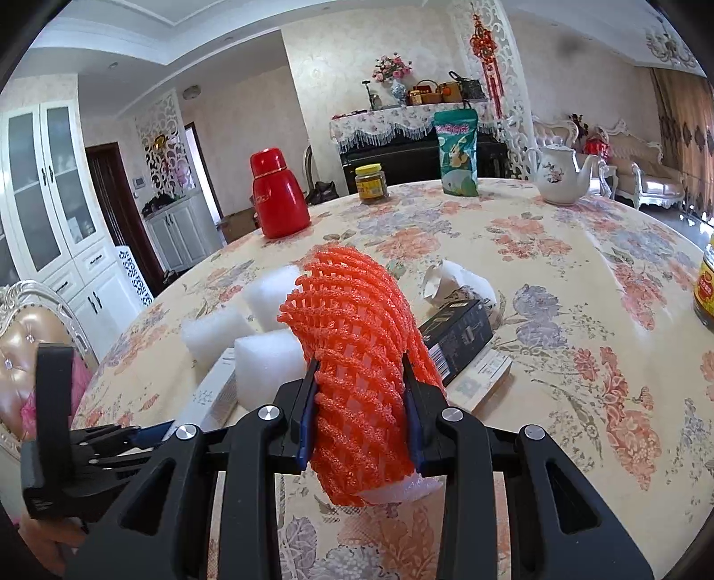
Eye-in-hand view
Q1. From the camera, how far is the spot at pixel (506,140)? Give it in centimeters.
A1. About 196.1 centimeters from the camera.

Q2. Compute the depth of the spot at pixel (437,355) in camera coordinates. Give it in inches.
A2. 7.5 inches, roughly.

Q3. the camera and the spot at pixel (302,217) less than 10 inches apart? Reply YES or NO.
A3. NO.

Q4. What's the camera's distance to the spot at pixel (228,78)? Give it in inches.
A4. Roughly 98.5 inches.

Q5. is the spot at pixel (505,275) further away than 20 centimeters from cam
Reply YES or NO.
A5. YES.

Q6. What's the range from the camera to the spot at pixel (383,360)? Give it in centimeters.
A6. The depth is 8.8 centimeters.

